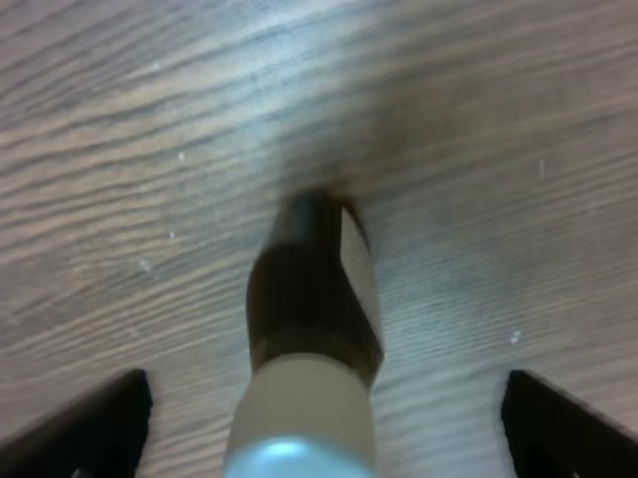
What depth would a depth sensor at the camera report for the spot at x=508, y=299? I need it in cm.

Around 18.7 cm

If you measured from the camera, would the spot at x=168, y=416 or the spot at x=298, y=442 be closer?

The spot at x=298, y=442

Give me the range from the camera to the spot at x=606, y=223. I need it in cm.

Around 17.1 cm

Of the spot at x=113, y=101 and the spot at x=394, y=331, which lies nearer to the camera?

The spot at x=113, y=101

